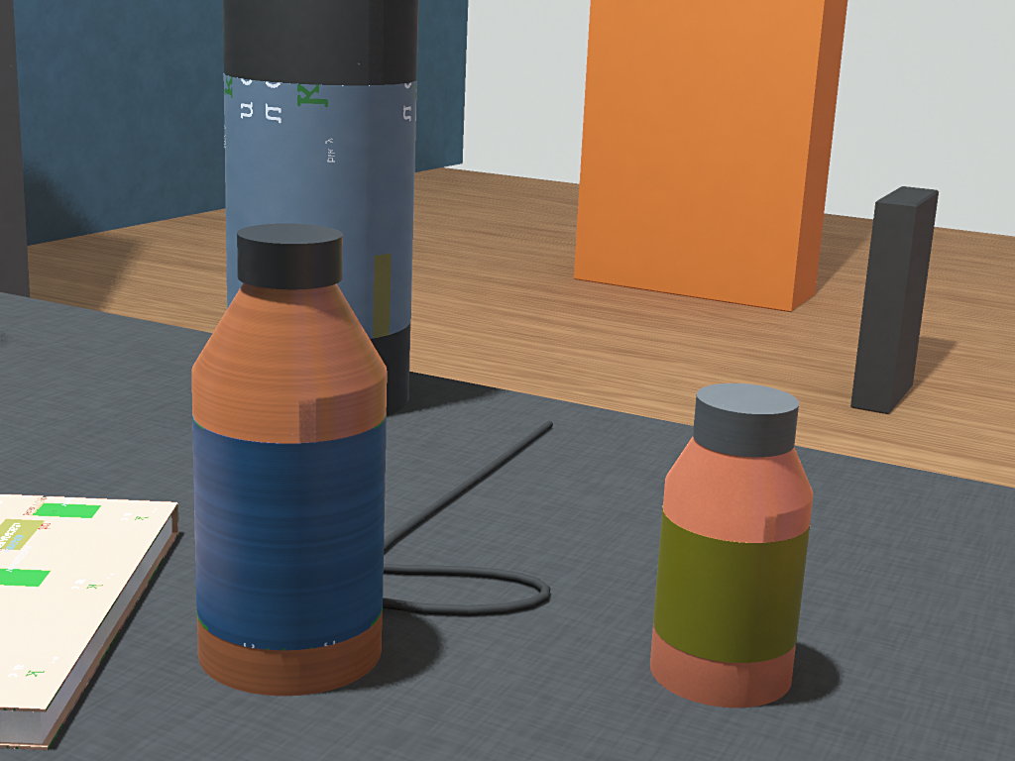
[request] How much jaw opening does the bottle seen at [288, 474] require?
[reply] Around 0.055 m
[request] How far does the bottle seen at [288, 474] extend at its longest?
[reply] Around 0.138 m
